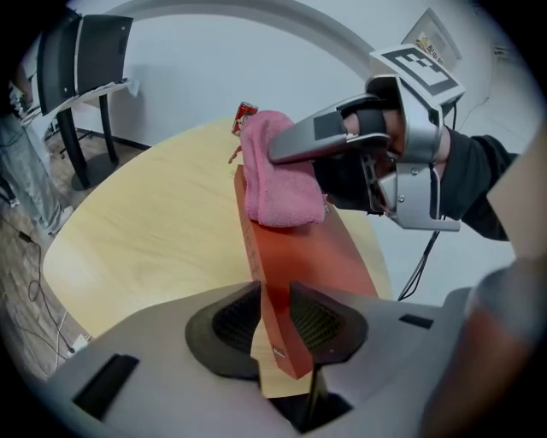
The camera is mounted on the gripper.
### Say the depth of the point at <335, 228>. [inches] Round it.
approx. 7 inches

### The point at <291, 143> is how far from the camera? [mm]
approx. 101 millimetres

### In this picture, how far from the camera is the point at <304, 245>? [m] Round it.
approx. 0.14 metres

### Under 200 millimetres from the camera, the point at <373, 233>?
nope

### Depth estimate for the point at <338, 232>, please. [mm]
approx. 187 millimetres

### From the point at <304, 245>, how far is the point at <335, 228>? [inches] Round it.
approx. 3 inches

